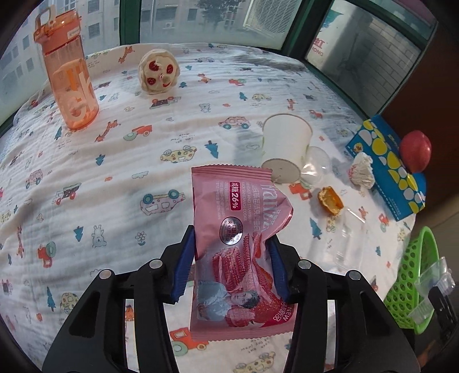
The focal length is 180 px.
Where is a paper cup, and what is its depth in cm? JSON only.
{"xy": [287, 135], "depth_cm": 21.7}
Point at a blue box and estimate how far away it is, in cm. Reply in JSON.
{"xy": [378, 132], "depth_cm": 25.4}
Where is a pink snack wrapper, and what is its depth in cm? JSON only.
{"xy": [239, 209], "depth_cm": 11.4}
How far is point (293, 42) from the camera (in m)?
0.510
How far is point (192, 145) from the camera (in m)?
0.243
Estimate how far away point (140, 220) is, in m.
0.178
